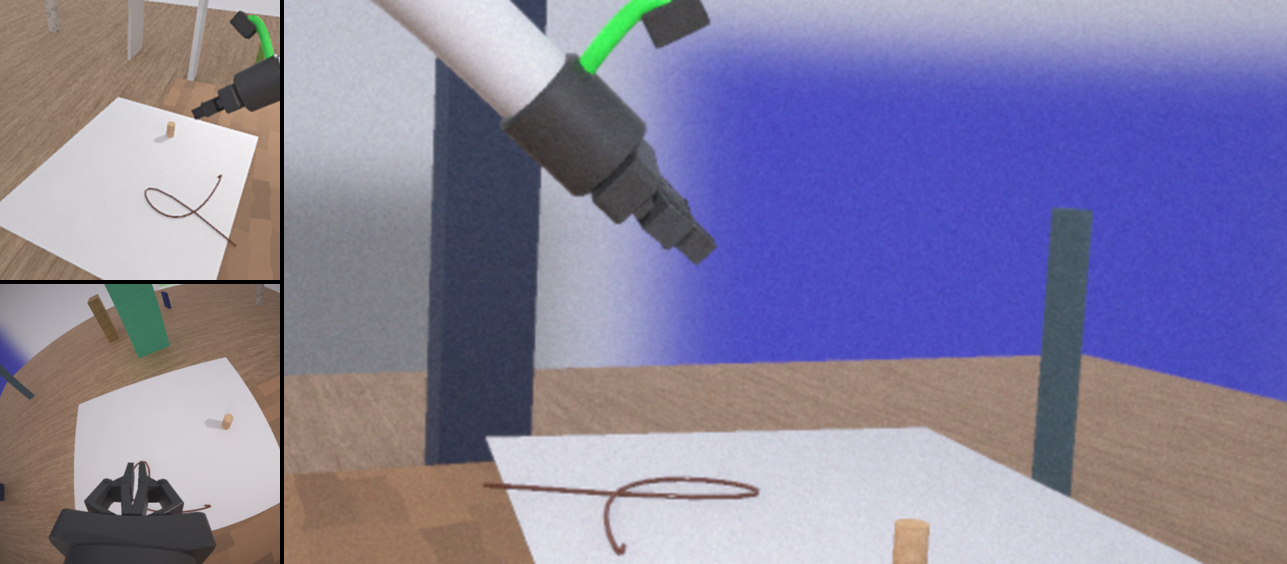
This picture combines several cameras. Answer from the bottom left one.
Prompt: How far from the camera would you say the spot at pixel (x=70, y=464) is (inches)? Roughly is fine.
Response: About 51 inches from the camera.

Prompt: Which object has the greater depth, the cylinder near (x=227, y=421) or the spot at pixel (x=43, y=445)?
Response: The spot at pixel (x=43, y=445) is more distant.

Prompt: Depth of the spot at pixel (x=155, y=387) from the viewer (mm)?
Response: Close to 444 millimeters.

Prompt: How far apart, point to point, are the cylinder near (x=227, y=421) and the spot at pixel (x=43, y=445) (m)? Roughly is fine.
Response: Roughly 1.86 meters.

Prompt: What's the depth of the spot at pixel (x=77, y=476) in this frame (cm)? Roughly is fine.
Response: I'd estimate 40 centimeters.

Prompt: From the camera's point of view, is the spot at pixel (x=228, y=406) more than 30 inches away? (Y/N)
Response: N

